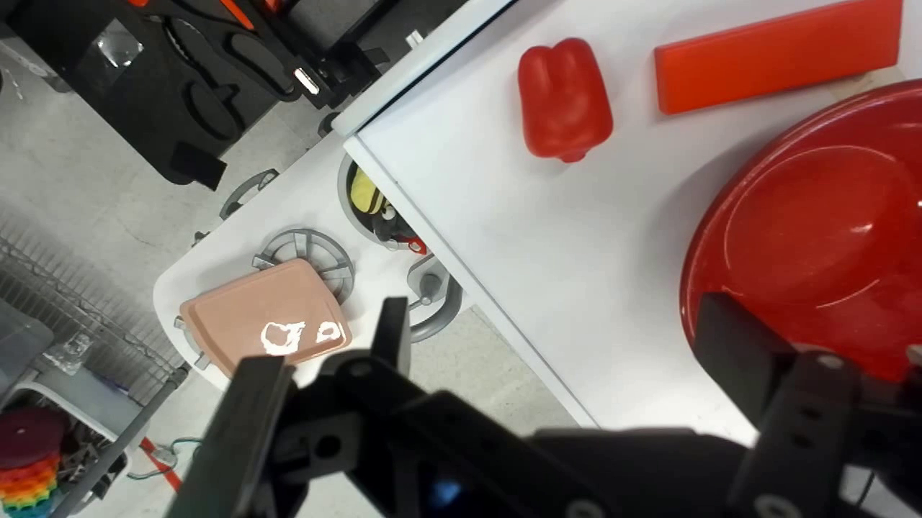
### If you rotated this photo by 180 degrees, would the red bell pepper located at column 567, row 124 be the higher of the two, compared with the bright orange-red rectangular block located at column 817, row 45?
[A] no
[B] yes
[B] yes

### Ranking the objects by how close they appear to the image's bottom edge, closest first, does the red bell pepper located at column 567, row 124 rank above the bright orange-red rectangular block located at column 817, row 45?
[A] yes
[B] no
[A] yes

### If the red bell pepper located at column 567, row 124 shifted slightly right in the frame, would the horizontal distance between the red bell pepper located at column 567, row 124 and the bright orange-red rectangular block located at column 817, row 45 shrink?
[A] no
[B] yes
[B] yes

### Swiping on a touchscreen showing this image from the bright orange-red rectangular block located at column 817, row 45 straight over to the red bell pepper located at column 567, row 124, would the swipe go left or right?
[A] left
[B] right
[A] left

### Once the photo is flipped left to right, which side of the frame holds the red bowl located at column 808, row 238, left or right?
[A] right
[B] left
[B] left

